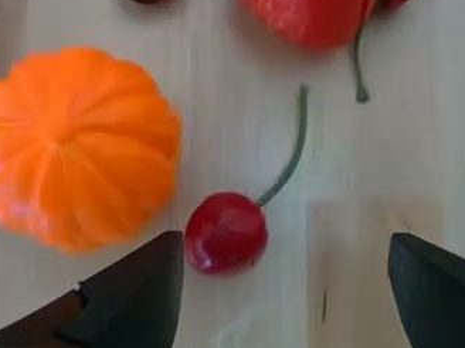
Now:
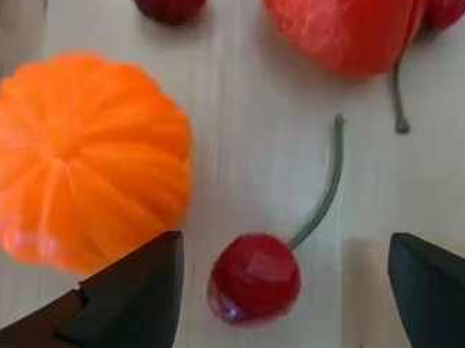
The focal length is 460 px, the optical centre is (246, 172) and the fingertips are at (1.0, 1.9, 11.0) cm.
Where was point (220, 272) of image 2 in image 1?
[194, 229]
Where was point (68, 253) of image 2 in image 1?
[58, 230]
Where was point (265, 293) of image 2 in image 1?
[235, 245]
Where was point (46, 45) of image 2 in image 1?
[28, 25]
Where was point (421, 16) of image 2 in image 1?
out of view
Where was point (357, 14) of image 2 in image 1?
out of view
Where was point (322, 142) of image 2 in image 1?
[288, 110]
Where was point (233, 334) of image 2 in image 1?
[207, 284]
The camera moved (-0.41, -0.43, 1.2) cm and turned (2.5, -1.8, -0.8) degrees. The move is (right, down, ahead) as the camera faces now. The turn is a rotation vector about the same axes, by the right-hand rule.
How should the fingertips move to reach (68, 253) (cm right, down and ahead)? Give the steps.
Match in image 1: (58, 230)
Lens distortion: small
Without the rotation = (58, 230) rotated by (-2.5, 1.8, 0.8) degrees = (73, 247)
Disparity in y = 247 − 253 = -6 px, too small to triangulate
Depth ≈ 9.6 cm
Right of the camera = (x − centre x) × depth / focal length = (68 − 246) × 9.6 / 460 = -3.7 cm
Down from the camera = (y − centre y) × depth / focal length = (253 − 172) × 9.6 / 460 = 1.7 cm
Offset = (right, down, depth) − fingertips = (-3.7, 1.7, 9.6) − (1.0, 1.9, 11.0) = (-4.7, -0.2, -1.4) cm
Between the fingers? maybe
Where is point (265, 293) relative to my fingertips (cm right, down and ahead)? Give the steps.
Match in image 1: (235, 245)
Lens distortion: small
Without the rotation = (235, 245) rotated by (-2.5, 1.8, 0.8) degrees = (248, 266)
Disparity in y = 266 − 293 = -27 px
Pixels from centre = 266 − 172 = 94 px
Depth = (focal length × move down − pixels from centre × move ahead) / disparity = (460 × (-0.43) − 94 × 1.2) / (-27) = (-197.8 − 112.8) / (-27) = -310.6 / (-27) = 11.5 cm
Right of the camera = (x − centre x) × depth / focal length = (265 − 246) × 11.5 / 460 = 0.5 cm
Down from the camera = (y − centre y) × depth / focal length = (293 − 172) × 11.5 / 460 = 3.0 cm
Offset = (right, down, depth) − fingertips = (0.5, 3.0, 11.5) − (1.0, 1.9, 11.0) = (-0.5, 1.1, 0.5) cm
Between the fingers? maybe
